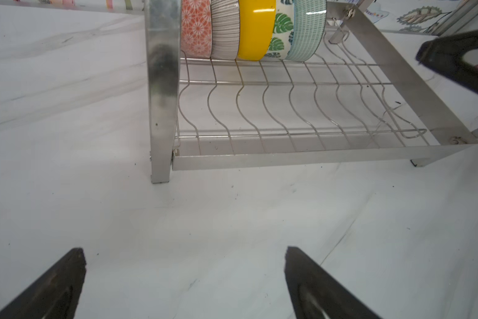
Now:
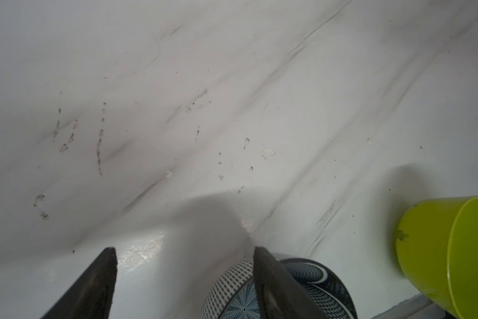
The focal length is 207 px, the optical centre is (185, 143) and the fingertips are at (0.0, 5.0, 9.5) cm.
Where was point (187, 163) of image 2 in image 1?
out of view
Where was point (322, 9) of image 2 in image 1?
[328, 234]
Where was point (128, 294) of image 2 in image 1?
out of view
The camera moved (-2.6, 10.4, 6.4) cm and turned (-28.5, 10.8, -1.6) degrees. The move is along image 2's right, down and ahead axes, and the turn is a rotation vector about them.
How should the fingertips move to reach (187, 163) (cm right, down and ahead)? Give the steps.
Match in image 1: out of view, so can't triangulate
Depth ≈ 16.2 cm
Right of the camera ≈ 0.1 cm
Down from the camera ≈ 1.4 cm
From the fingertips = (right, down, depth) - fingertips = (0.1, 1.4, 16.2) - (0.0, 5.0, 9.5) = (0.1, -3.6, 6.7) cm
If I closed now, would that point be between the fingertips? no
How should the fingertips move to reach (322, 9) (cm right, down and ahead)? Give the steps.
Match in image 1: (328, 234)
Lens distortion: small, but non-square pixels can throw off triangulation
Depth ≈ 21.2 cm
Right of the camera ≈ 14.0 cm
Down from the camera ≈ -12.9 cm
From the fingertips = (right, down, depth) - fingertips = (14.0, -12.9, 21.2) - (0.0, 5.0, 9.5) = (14.0, -17.9, 11.7) cm
If I closed now, would that point be between the fingertips? no
